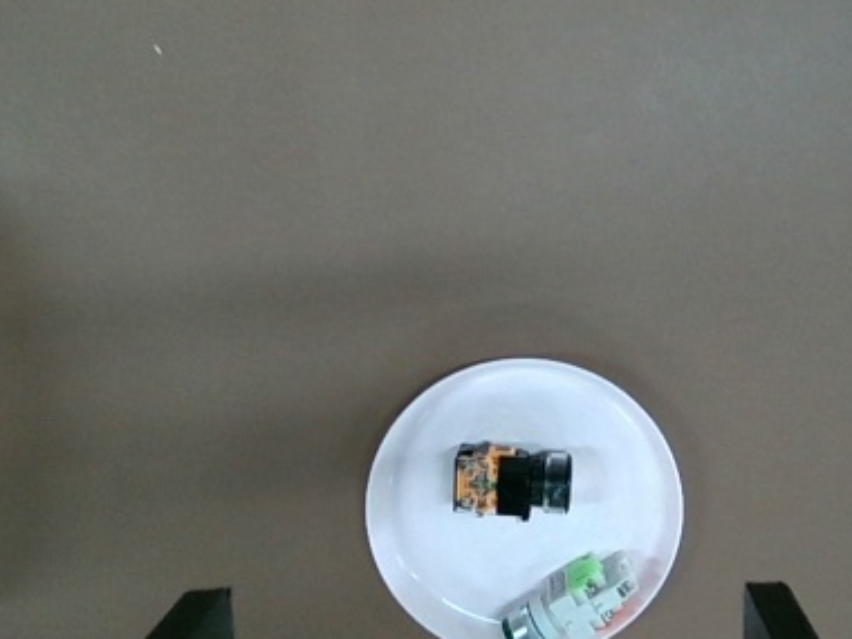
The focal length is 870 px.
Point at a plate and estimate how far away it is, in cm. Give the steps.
Location: (458, 568)
Endpoints: (366, 510), (682, 510)
Size in the image = 682 − 366 = 316 px
Real size ≈ 18.5 cm
Depth = focal length × real size / size in the image = 870 × 18.5 / 316 = 50.9 cm
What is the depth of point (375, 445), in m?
0.512
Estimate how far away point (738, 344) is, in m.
0.506
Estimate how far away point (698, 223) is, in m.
0.496
